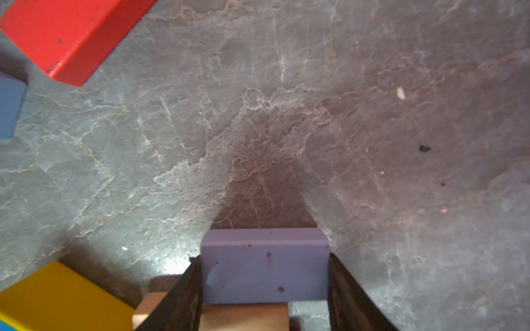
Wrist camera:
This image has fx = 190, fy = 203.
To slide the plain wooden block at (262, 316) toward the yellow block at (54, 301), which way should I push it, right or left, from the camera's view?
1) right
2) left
2
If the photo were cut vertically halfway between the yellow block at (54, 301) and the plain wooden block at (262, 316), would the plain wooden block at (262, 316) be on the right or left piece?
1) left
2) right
2
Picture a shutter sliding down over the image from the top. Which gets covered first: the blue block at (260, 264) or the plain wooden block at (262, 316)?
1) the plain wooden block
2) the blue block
2
